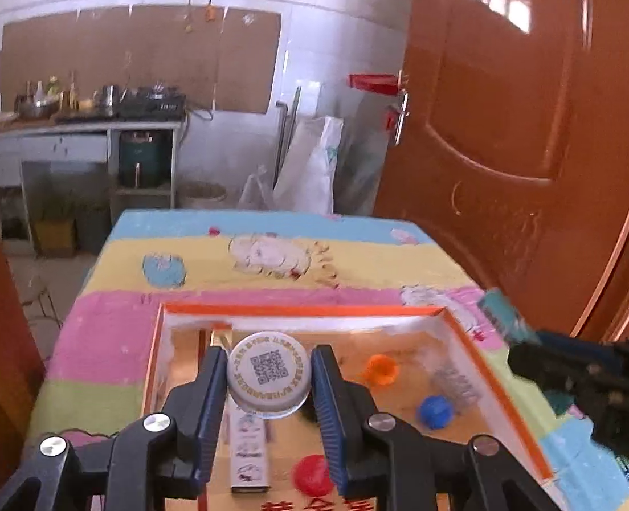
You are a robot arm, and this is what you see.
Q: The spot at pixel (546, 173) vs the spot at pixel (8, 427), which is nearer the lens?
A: The spot at pixel (8, 427)
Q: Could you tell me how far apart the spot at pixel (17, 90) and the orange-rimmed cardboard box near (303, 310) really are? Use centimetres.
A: 234.1 cm
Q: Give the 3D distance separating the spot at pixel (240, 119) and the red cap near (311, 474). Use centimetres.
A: 205.9 cm
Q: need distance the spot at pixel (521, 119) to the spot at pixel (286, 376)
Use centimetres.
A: 78.5 cm
